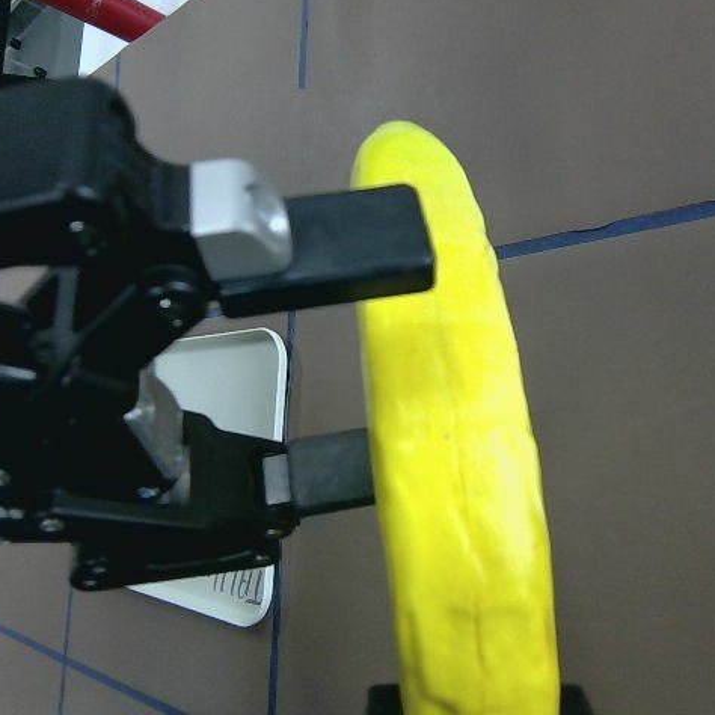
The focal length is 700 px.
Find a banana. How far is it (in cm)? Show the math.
Pixel: (454, 490)
Opposite edges: (369, 431), (526, 411)
Span in the image = √((526 - 369)² + (431 - 411)²) = 158 px
Physical span ≈ 3.7 cm
Depth = focal length × physical span / span in the image = 700 × 3.7 / 158 = 16.4 cm
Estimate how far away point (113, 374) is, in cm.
15.1
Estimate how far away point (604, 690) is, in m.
0.405
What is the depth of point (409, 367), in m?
0.163
